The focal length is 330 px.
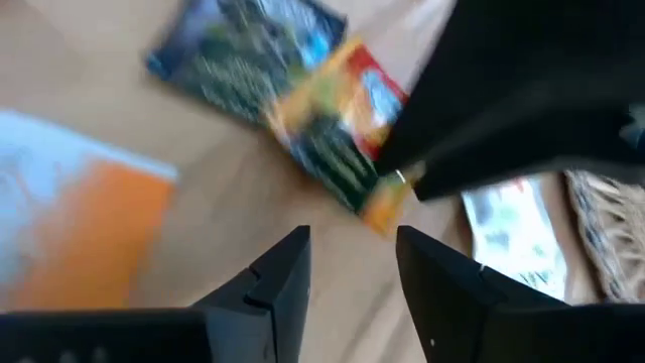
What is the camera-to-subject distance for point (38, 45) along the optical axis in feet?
0.322

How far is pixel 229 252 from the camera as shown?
0.105 metres

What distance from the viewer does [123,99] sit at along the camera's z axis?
104 millimetres

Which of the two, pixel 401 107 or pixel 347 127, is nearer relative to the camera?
pixel 401 107

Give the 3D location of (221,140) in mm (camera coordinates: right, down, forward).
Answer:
(-38, -15, 115)

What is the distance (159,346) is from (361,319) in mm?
94

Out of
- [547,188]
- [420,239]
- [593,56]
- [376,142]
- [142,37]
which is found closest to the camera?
[593,56]

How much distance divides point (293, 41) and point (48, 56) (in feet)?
0.282

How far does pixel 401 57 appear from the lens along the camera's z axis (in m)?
0.179

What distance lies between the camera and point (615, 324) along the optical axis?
35 millimetres

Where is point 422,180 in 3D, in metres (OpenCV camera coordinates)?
(0.041, -0.001, 0.142)

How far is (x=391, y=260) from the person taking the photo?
0.434 ft

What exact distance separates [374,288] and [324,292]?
21 mm

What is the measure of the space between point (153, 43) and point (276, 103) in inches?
1.87

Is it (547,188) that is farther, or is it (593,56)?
(547,188)

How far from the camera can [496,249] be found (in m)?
0.159

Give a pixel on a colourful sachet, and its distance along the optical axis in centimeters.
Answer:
(343,136), 13.6 centimeters

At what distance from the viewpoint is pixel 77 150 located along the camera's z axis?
9.3 centimetres
